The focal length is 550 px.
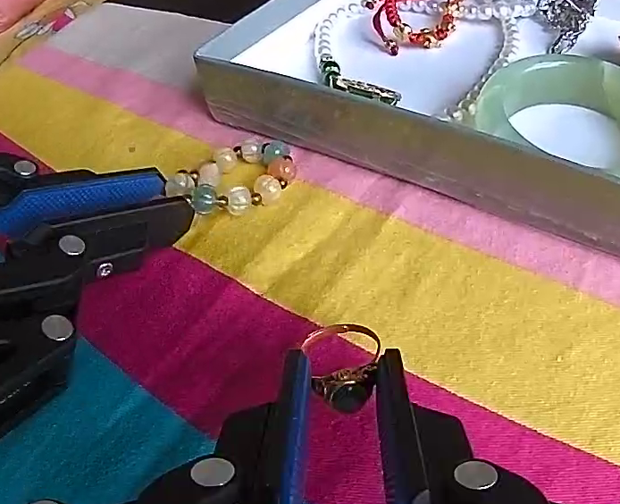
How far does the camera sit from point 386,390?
10.4 cm

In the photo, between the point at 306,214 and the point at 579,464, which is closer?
the point at 579,464

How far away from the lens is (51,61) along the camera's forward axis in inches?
11.87

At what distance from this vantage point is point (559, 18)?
0.225m

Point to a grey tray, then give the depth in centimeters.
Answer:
(562,216), 14.7 centimeters

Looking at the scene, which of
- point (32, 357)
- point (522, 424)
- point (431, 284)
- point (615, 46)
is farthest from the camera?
point (615, 46)

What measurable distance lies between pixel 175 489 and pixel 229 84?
0.155 metres

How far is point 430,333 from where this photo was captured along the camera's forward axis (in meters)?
0.143

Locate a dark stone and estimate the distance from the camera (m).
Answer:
[348,396], 0.125 m

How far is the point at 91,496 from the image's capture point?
126mm

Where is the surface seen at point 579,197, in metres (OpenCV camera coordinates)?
(0.074, -0.015, 0.138)

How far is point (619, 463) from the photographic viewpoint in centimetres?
11.0

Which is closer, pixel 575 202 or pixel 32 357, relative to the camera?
pixel 32 357

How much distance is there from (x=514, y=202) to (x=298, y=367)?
8.7cm

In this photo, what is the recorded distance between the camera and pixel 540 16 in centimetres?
23.7

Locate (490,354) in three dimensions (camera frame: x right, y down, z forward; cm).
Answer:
(4.7, 2.7, 13.6)

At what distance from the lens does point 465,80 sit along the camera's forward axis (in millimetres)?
211

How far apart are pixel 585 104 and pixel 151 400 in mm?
184

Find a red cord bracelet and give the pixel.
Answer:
[419,11]

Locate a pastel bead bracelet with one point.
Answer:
[240, 176]

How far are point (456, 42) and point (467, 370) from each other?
0.526 feet

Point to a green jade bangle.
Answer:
(589, 122)
